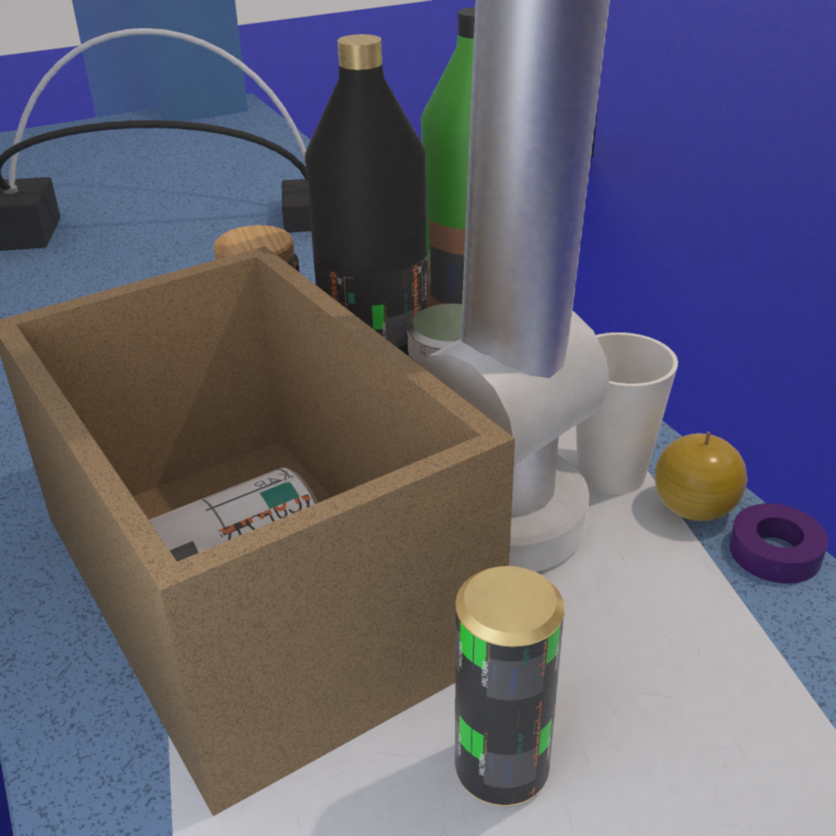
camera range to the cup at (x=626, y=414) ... 69.6 cm
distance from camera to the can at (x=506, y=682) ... 47.1 cm
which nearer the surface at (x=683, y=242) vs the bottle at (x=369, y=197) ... the bottle at (x=369, y=197)
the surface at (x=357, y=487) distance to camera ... 49.0 cm
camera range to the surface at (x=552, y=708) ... 50.1 cm
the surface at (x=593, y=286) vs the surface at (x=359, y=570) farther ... the surface at (x=593, y=286)
